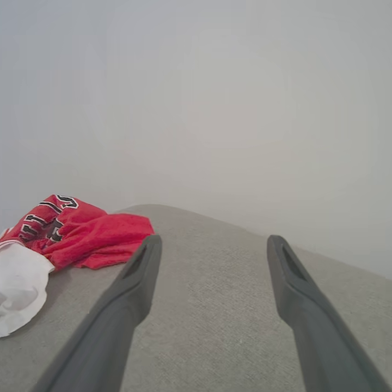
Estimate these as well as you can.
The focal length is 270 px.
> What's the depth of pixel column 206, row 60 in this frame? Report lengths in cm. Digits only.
54.3
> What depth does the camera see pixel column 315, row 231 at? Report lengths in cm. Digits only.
50.6
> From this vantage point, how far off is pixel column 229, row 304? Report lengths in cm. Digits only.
29.1
